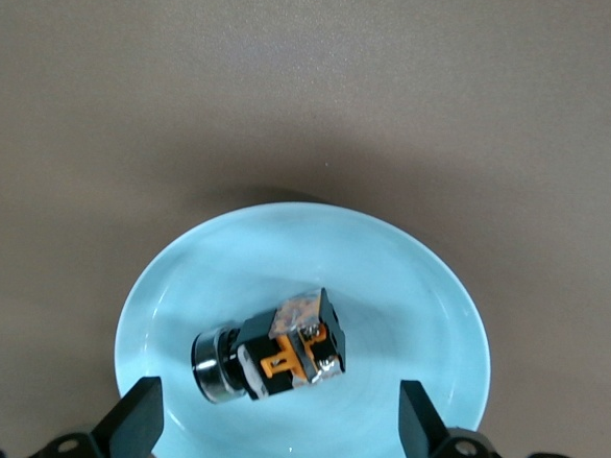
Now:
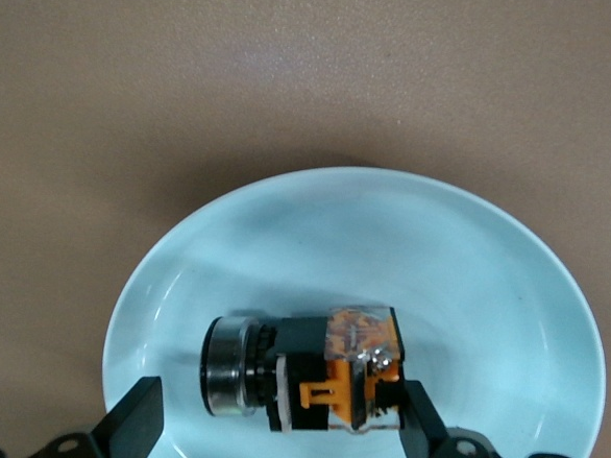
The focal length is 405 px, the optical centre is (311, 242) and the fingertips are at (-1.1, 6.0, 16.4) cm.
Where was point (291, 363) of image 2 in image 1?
[249, 348]
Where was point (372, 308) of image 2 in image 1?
[311, 292]
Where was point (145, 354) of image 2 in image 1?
[148, 341]
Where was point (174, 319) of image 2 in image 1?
[172, 306]
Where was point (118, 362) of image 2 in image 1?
[127, 349]
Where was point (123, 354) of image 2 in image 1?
[131, 342]
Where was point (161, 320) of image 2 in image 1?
[161, 309]
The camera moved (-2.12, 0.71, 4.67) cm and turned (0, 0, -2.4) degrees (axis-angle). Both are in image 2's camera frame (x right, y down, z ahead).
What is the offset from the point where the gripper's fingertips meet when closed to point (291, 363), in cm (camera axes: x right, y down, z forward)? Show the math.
In image 1: (249, 348)
Lens distortion: small
Without the rotation = (249, 348) rotated by (0, 0, 2.4) degrees = (245, 345)
Parallax in x = 245 - 291 = -46 px
Pixels from centre = 245 - 311 = -66 px
Depth = (focal length * move right - pixels from centre * move ahead) / parallax = (405 * (-2.12) - (-66) * 4.67) / (-46) = (-858.6 - (-308.22)) / (-46) = -550.38 / (-46) = 12.0 cm
Right of the camera = (x - centre x) * depth / focal length = (291 - 311) * 12.0 / 405 = -0.6 cm
Down from the camera = (y - centre y) * depth / focal length = (363 - 242) * 12.0 / 405 = 3.6 cm
Offset = (right, down, depth) - fingertips = (-0.6, 3.6, 12.0) - (-1.1, 6.0, 16.4) = (0.5, -2.4, -4.4) cm
Would closing now pinch that exact spot? no
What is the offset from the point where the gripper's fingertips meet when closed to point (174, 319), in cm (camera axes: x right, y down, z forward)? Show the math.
In image 1: (172, 306)
Lens distortion: too large to triangulate
Depth ≈ 15.5 cm
Right of the camera = (x - centre x) * depth / focal length = (174 - 311) * 15.5 / 405 = -5.2 cm
Down from the camera = (y - centre y) * depth / focal length = (319 - 242) * 15.5 / 405 = 2.9 cm
Offset = (right, down, depth) - fingertips = (-5.2, 2.9, 15.5) - (-1.1, 6.0, 16.4) = (-4.1, -3.1, -0.9) cm
Would closing now pinch that exact spot? no
